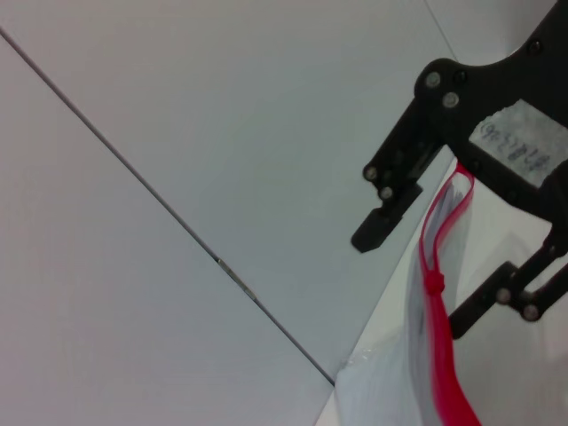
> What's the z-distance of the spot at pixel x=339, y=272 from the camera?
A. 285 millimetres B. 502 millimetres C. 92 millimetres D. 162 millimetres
B. 502 millimetres
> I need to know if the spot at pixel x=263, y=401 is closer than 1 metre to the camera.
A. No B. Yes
B. Yes
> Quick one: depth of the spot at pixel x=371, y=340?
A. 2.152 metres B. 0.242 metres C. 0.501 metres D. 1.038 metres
C. 0.501 metres
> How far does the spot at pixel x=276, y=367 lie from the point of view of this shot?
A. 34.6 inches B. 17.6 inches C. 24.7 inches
B. 17.6 inches
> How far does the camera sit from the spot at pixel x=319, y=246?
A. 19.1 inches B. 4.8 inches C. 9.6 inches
A. 19.1 inches
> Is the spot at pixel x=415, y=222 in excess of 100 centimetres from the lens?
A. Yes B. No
B. No
